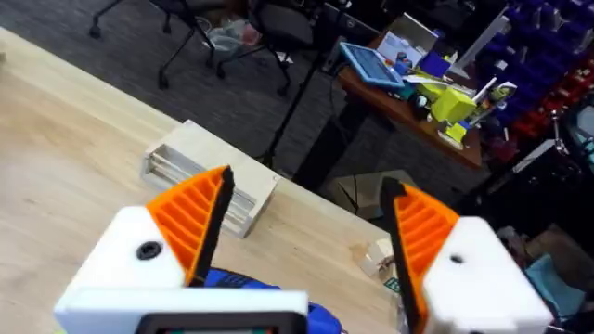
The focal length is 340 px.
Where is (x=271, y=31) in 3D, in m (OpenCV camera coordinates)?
(-0.194, -0.856, 2.219)

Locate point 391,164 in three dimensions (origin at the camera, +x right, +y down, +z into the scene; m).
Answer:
(0.676, 0.021, 2.552)

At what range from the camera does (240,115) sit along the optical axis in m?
2.200

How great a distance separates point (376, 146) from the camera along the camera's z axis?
264.6 centimetres

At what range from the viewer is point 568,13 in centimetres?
286.9

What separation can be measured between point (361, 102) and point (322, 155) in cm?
33.5

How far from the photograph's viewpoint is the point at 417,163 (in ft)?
8.952

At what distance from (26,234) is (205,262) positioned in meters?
0.383

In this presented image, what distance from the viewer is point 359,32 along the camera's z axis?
9.786 feet

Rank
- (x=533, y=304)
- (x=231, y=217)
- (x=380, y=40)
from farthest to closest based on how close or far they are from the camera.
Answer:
(x=380, y=40), (x=231, y=217), (x=533, y=304)

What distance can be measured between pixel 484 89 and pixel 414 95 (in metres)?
0.317

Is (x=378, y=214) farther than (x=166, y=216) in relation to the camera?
Yes

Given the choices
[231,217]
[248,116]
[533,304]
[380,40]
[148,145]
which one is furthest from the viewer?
[248,116]

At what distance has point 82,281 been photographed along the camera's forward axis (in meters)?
0.104

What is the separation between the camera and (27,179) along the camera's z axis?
43.7 centimetres

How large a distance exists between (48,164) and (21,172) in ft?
0.100

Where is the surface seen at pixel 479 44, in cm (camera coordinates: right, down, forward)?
(101.4, -66.7, 193.0)

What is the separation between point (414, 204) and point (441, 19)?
3.393 meters

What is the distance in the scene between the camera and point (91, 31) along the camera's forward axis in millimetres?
2114

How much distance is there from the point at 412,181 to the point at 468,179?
0.893 metres

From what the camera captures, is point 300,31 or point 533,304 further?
point 300,31

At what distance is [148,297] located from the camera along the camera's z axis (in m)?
0.095
